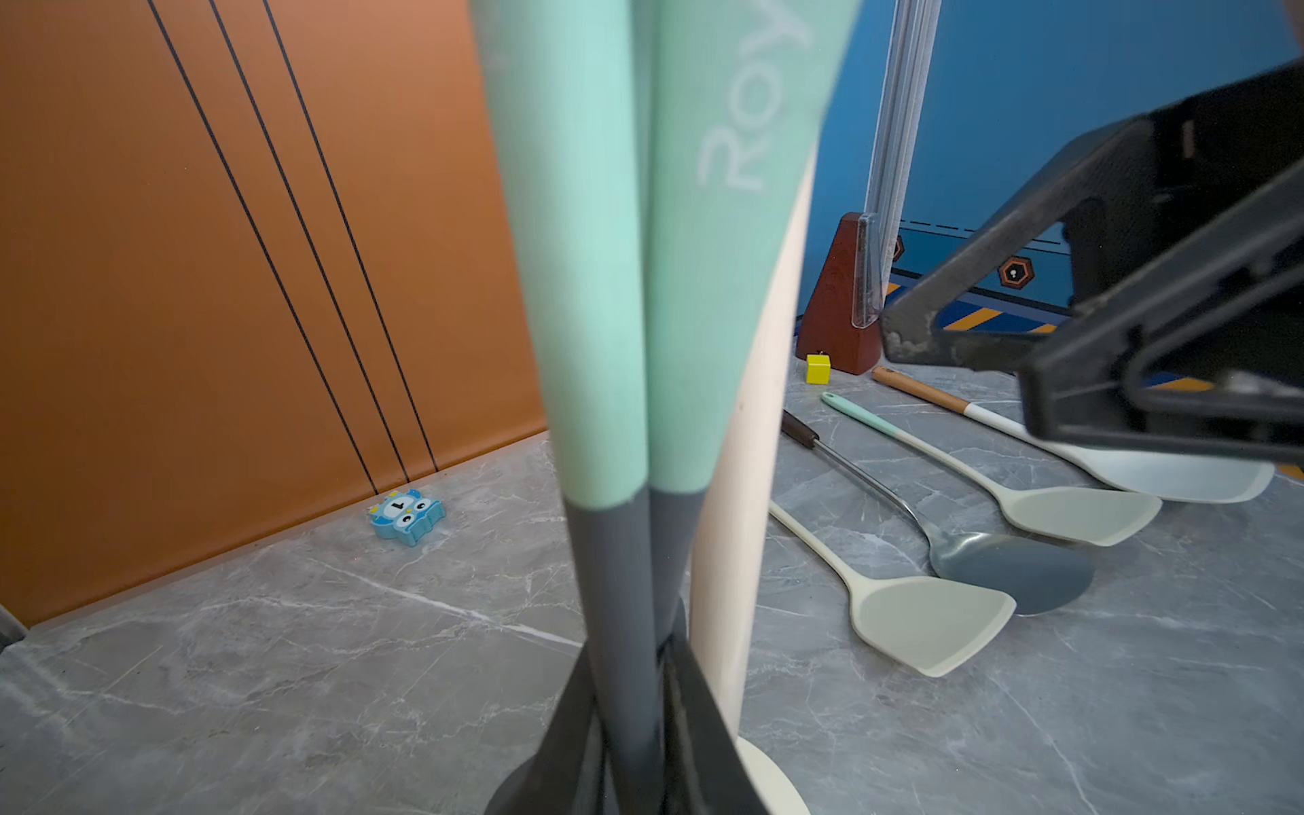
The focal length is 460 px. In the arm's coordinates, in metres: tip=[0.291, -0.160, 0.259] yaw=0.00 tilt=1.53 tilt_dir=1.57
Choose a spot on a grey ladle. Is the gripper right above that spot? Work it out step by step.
Grey ladle: pixel (1039, 572)
Going straight down, the gripper lands: below the image
Gap right in the image ≈ 0.302 m
Gap up in the image ≈ 0.191 m
Image right, in the arm's axes = (cos(yaw), sin(yaw)) = (cos(0.00), sin(0.00)) = (1.000, 0.000)
Image up, in the arm's axes = (-sin(yaw), cos(yaw)) = (0.000, 1.000)
Move = gap right × image right + gap up × image up = 0.302 × (1.000, 0.000) + 0.191 × (0.000, 1.000) = (0.302, 0.191) m
New position = tip + move = (0.291, -0.160) + (0.302, 0.191) = (0.593, 0.031) m
Length of the move = √(0.302² + 0.191²) = 0.357 m
Lined up (within 0.02 m)? 0.357 ≥ 0.02, so no
